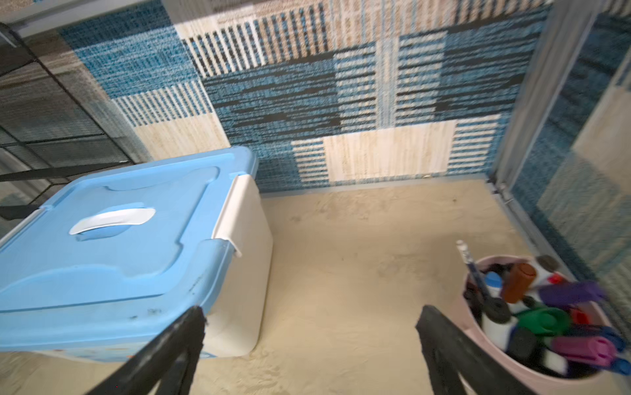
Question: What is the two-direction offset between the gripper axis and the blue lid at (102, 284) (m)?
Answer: You'd move 0.190 meters to the left and 0.072 meters down.

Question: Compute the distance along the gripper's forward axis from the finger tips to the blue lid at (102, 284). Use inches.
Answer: Roughly 3.4 inches ahead of the tips.

